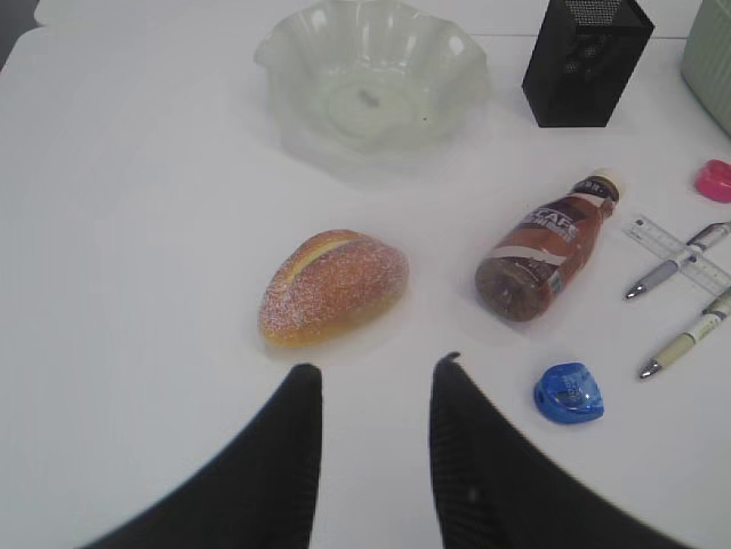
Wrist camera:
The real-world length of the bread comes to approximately 0.10 m.
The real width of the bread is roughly 0.07 m.
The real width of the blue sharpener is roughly 0.04 m.
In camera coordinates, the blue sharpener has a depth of 0.37 m.
